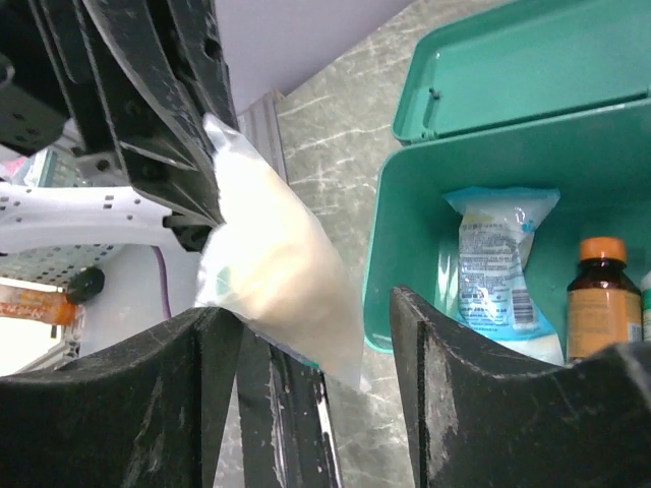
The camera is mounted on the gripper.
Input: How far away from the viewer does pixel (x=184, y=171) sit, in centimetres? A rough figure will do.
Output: 17 cm
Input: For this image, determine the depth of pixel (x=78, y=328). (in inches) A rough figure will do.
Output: 29 in
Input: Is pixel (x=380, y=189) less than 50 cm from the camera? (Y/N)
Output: Y
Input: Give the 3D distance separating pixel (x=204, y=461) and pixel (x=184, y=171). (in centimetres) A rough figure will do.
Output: 11 cm
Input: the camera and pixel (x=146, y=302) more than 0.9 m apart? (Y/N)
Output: N
